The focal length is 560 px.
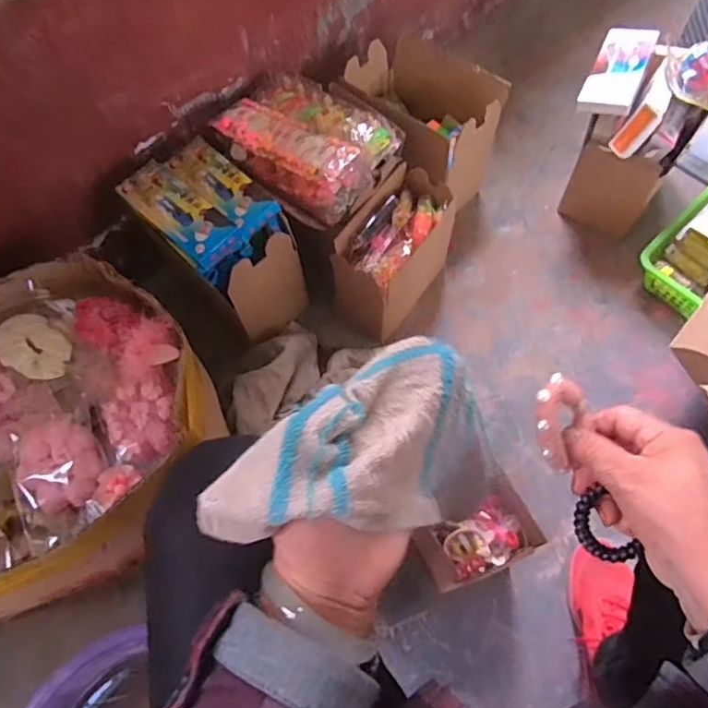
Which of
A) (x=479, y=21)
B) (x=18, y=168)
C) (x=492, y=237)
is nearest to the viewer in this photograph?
(x=18, y=168)

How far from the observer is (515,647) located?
2.450 feet

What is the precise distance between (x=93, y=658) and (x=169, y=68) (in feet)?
2.463

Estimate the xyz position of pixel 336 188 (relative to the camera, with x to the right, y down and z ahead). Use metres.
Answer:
(-0.024, -0.231, 0.781)

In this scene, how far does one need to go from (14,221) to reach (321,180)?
16.41 inches

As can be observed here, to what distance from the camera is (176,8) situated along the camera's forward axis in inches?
28.25

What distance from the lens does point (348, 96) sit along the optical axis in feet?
2.855

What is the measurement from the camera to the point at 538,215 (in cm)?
107.0

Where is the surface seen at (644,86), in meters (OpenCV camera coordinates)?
(0.450, -0.414, 0.851)

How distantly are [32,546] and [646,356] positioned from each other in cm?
91.0

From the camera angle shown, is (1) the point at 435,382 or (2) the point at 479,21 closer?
(1) the point at 435,382

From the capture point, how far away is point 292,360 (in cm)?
83.7

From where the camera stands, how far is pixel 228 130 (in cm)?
81.4

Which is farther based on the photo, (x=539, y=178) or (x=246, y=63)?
(x=539, y=178)

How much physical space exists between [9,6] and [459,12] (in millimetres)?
995

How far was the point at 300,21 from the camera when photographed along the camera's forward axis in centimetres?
90.4

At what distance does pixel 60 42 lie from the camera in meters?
0.640

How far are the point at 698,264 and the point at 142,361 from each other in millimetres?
866

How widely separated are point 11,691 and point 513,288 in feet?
3.123

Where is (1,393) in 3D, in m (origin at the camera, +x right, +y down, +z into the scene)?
(-0.393, 0.044, 0.637)

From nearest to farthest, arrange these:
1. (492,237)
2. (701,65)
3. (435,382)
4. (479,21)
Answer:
(435,382) < (701,65) < (492,237) < (479,21)

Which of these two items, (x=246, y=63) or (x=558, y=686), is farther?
(x=246, y=63)

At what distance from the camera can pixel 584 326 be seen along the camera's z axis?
940 millimetres
